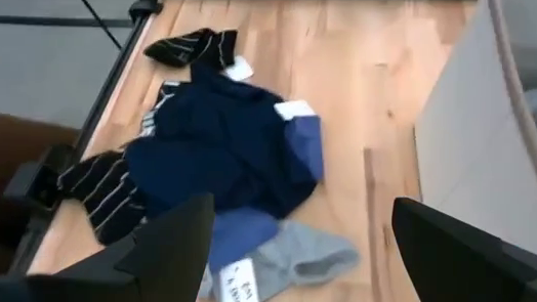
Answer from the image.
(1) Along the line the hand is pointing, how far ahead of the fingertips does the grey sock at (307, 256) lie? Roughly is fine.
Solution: 172 mm
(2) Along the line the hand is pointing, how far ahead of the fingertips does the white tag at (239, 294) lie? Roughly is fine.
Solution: 153 mm
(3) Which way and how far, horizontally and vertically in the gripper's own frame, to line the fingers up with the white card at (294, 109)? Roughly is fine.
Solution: 17 mm right, 48 mm down
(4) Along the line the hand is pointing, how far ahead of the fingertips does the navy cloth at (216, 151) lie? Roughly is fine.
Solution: 261 mm
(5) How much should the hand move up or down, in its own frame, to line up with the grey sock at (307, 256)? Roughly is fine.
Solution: 154 mm down
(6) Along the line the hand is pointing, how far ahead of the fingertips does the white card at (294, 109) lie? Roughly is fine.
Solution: 345 mm
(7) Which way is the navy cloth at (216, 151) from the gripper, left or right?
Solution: Left
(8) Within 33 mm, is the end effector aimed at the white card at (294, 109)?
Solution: Nope
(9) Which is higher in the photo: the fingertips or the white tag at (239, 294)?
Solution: The fingertips
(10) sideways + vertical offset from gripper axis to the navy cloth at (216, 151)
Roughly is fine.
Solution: 77 mm left, 77 mm down
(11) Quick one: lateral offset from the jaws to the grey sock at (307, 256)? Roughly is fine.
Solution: 23 mm right
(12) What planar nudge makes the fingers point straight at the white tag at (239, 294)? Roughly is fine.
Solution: 44 mm left, 184 mm down
